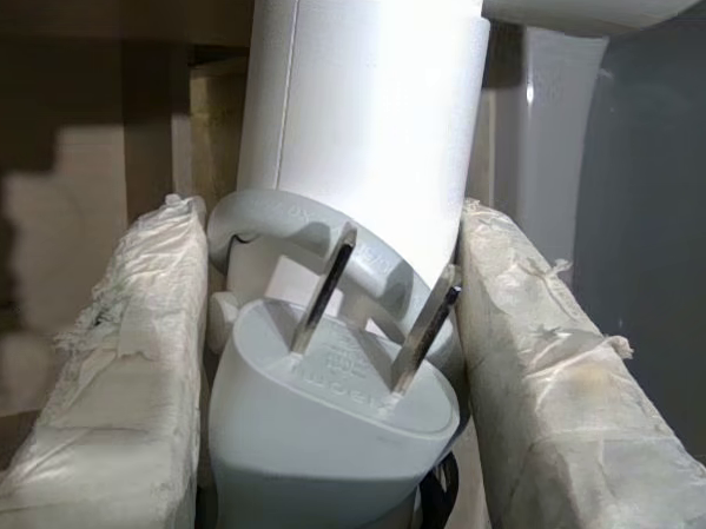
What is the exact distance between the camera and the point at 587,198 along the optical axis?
63.9 centimetres

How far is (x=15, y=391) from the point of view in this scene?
0.687 meters

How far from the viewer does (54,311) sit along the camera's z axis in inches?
27.48

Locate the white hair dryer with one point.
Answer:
(382, 100)

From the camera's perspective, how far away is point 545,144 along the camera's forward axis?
57.5cm

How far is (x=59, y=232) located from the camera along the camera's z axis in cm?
69.2
